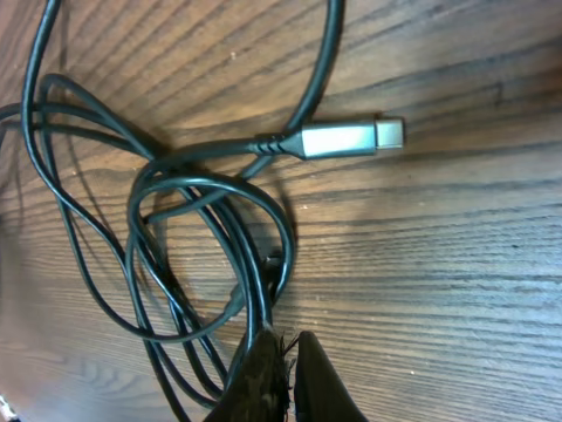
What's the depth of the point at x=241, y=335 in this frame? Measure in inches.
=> Approximately 7.7 inches.
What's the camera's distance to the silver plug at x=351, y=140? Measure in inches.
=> It's roughly 4.2 inches from the lens.
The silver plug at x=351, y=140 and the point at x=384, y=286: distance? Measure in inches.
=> Roughly 2.2 inches.
